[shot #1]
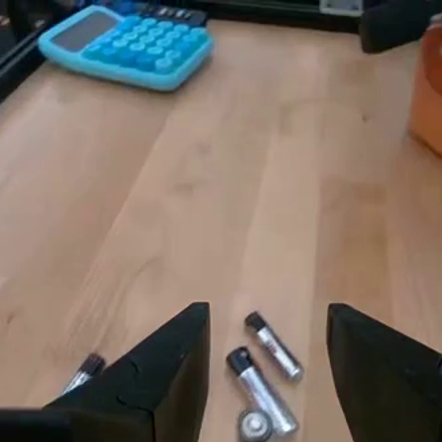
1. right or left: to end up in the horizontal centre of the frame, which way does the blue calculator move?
right
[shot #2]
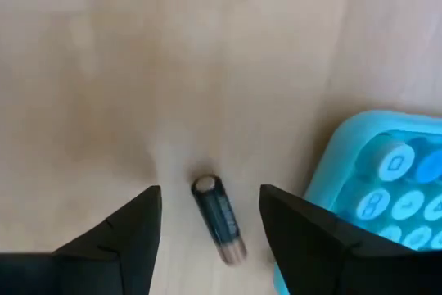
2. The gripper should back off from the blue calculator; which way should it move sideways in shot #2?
left
